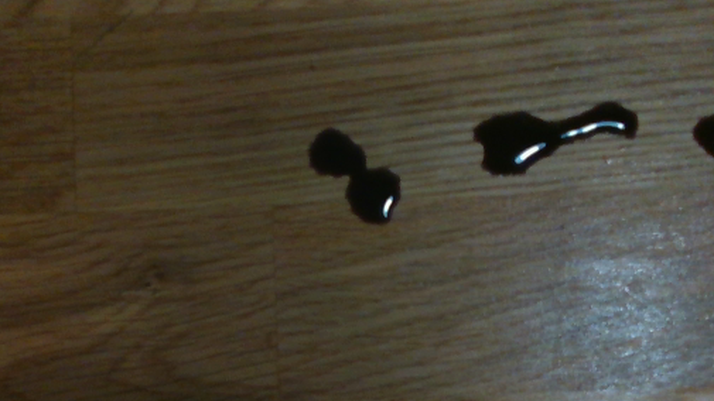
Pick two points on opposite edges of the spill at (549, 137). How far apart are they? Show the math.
True size ≈ 3.7 cm
Opposite edges: (484, 148), (636, 124)
Apparent size = √((636 - 484)² + (148 - 124)²) = 154 px
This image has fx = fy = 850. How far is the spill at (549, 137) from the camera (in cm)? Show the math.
Depth = focal length · true size / apparent size = 850 · 3.7 / 154 = 20.4 cm
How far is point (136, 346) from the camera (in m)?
0.208
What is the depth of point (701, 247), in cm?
20.9
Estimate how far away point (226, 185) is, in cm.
20.9
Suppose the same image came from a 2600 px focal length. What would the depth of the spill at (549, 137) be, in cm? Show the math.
Depth = focal length · true size / apparent size = 2600 · 3.7 / 154 = 62.5 cm
